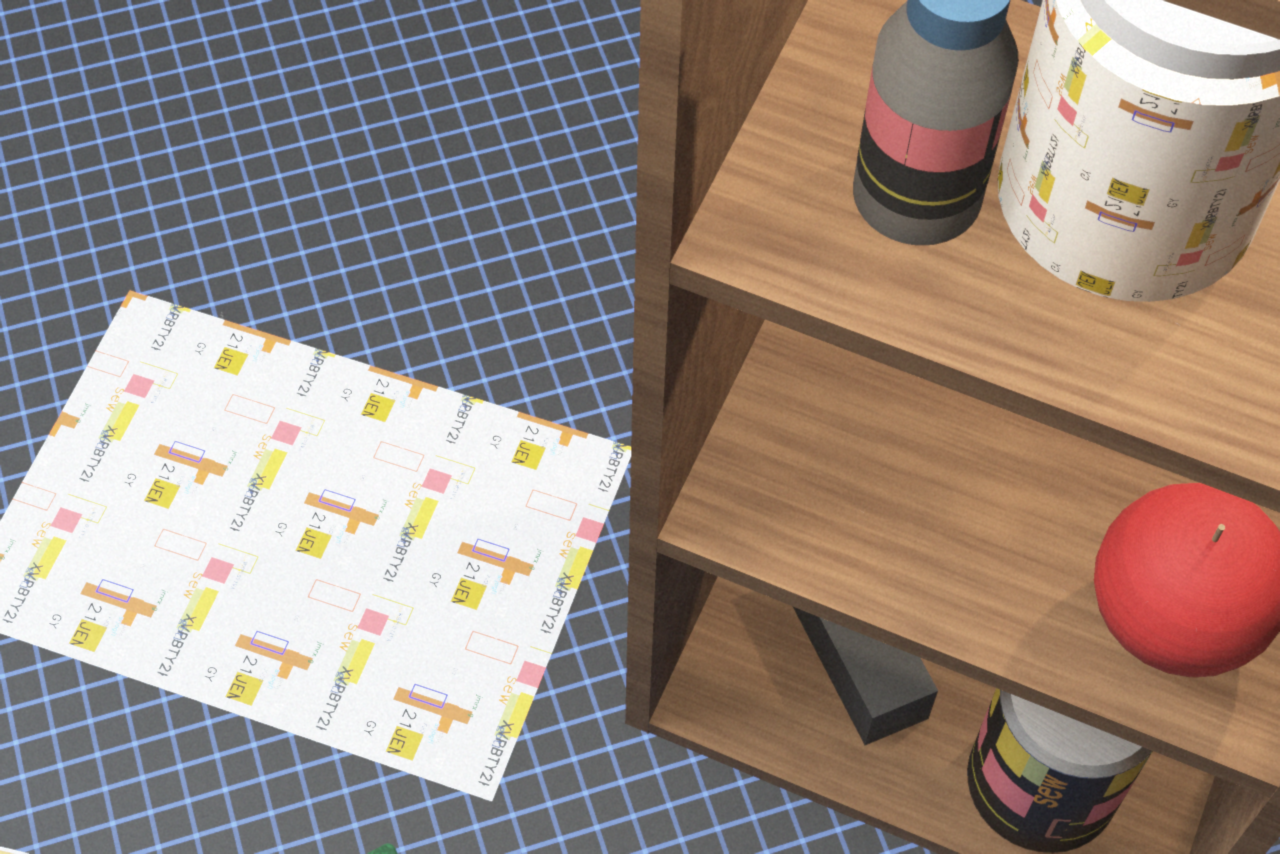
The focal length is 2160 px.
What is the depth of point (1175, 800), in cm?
104.9
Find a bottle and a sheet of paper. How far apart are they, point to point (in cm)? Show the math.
Bottle: pixel (934, 118), depth ≈ 66.0 cm
Sheet of paper: pixel (306, 541), depth ≈ 112.6 cm
Offset in the image plane ≈ 30.5 cm
Depth offset = 112.6 − 66.0 = 46.6 cm
Straight-line distance = √(offset in the image plane² + depth offset²) = √(30.5² + 46.6²) = 55.7 cm
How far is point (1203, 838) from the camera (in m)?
1.006
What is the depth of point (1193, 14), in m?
0.603
